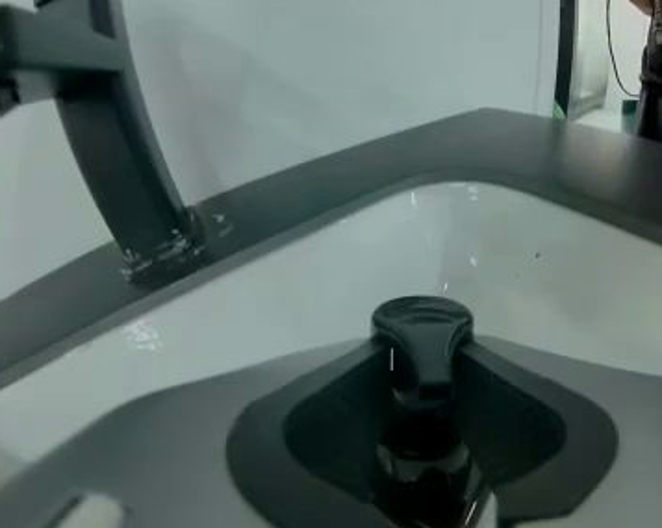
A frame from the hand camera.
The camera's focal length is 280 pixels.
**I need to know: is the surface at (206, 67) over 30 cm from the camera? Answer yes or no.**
No

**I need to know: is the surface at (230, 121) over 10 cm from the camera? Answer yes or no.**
Yes

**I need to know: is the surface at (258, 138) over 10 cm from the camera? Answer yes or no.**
Yes

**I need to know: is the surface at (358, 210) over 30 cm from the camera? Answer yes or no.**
No

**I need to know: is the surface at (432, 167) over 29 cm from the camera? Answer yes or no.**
No

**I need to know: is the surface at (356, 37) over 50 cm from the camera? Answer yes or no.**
No

